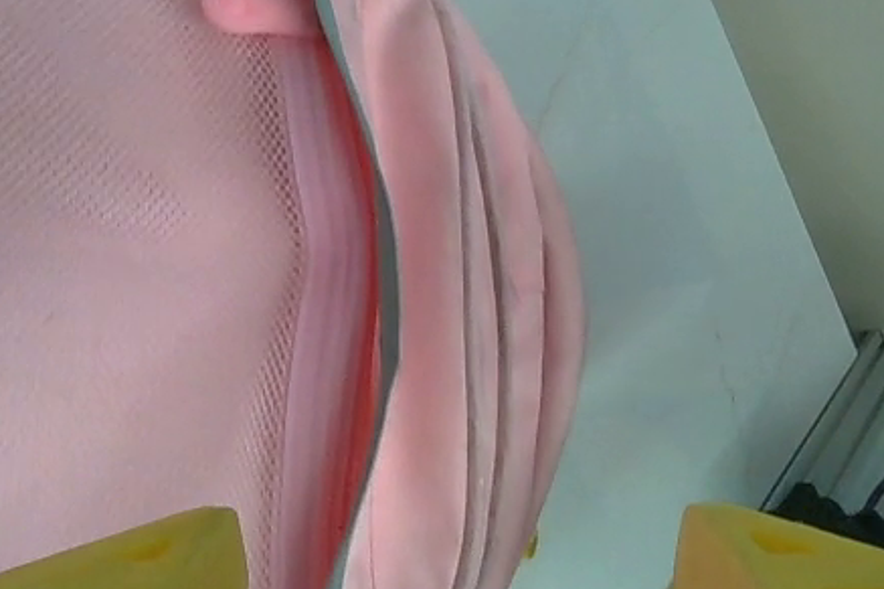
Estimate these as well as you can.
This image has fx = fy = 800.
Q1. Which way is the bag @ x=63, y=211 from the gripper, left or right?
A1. Left

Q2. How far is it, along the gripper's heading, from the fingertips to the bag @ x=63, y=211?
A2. Approx. 9.5 cm

